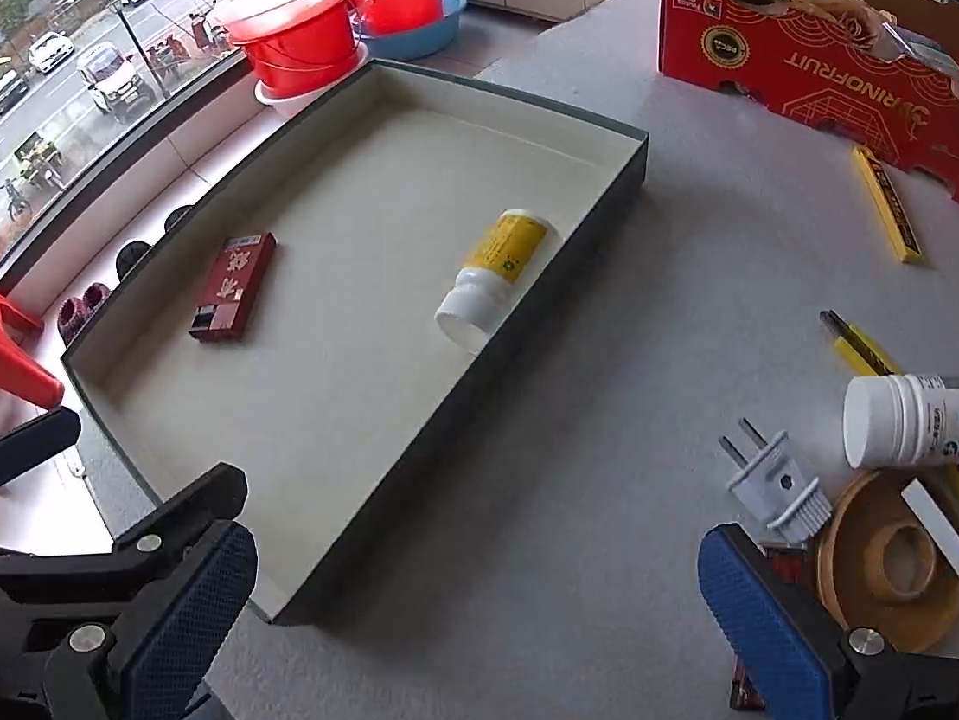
Depth comparison between the red box seen at (235,274) and the small white bottle seen at (476,305): which is farther?
The red box.
What's the z-distance of the white plastic bottle seen at (898,419) from the camera? (Unit: centimeters)
16.0 cm.
Actual length of the small white bottle seen at (476,305), please. (Unit: centimeters)
6.6 cm.
